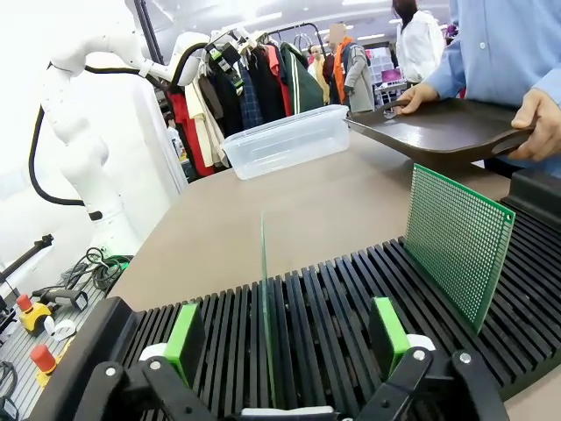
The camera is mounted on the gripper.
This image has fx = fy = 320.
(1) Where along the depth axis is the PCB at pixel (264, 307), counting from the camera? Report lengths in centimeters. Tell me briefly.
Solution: From the lens, the PCB at pixel (264, 307) is about 24.4cm away.
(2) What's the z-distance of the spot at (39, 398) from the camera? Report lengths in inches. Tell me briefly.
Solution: Relative to the camera, the spot at (39, 398) sits at a depth of 6.1in.
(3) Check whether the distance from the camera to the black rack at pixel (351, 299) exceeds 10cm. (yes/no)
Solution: Yes.
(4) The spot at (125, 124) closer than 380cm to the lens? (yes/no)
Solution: Yes.
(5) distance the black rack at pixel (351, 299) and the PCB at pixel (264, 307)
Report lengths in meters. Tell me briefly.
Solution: The black rack at pixel (351, 299) and the PCB at pixel (264, 307) are 0.068m apart.
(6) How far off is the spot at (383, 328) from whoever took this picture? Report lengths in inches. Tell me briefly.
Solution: Measured from the camera, the spot at (383, 328) is 4.5in away.
